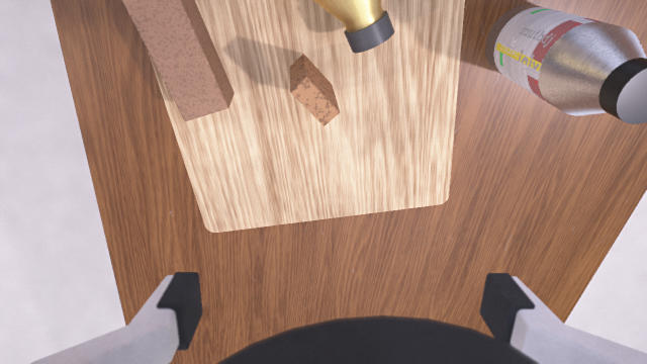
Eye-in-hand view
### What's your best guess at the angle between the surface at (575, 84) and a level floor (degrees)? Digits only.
63

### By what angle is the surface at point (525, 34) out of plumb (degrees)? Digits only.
0

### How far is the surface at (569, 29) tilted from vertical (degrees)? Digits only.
0

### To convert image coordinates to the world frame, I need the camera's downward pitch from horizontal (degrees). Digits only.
59

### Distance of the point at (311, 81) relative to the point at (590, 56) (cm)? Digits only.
15.3

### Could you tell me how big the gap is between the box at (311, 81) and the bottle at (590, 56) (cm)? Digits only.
12.0

